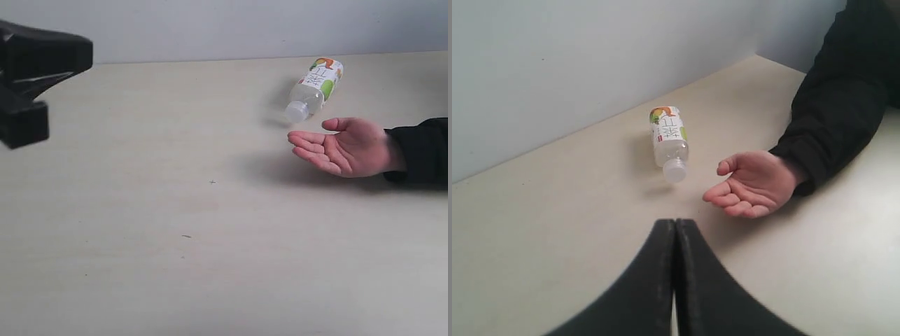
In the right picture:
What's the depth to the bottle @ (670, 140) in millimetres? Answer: 592
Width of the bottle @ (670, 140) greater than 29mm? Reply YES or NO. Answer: YES.
